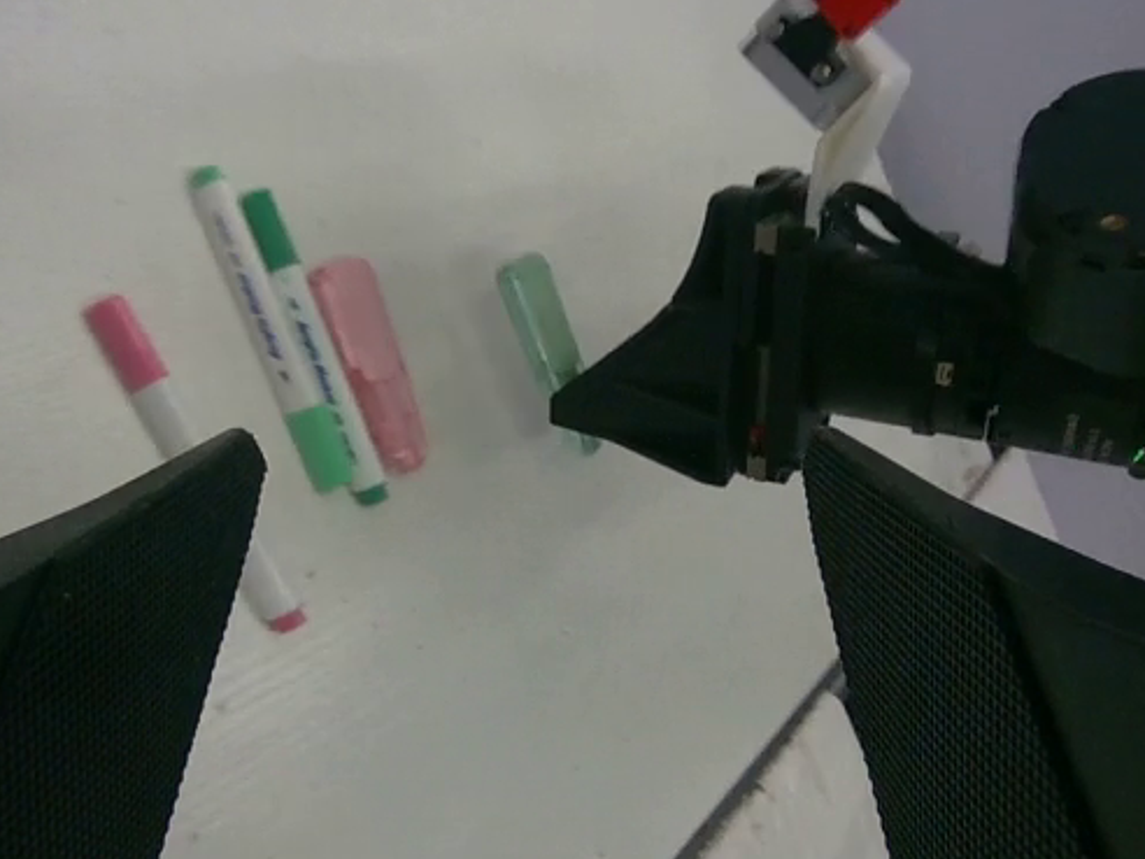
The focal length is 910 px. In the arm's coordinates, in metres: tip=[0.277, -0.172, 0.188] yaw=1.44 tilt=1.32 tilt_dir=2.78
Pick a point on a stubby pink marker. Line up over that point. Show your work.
Stubby pink marker: pixel (347, 287)
Going straight down, the gripper lands at: (135, 592)
Error right in the picture ≈ 0.054 m
Error up in the picture ≈ 0.116 m
Picture right, in the arm's axes = (cos(yaw), sin(yaw)) = (cos(1.44), sin(1.44)) = (0.130, 0.991)
Picture up, in the arm's axes = (-sin(yaw), cos(yaw)) = (-0.991, 0.130)
Move = error right · picture right + error up · picture up = 0.054 · (0.130, 0.991) + 0.116 · (-0.991, 0.130) = (-0.108, 0.069) m
New position = tip + move = (0.277, -0.172) + (-0.108, 0.069) = (0.169, -0.103) m
Distance to move = √((-0.108)² + 0.069²) = 0.128 m
Lined up already (within 0.02 m)? 0.128 ≥ 0.02, so no
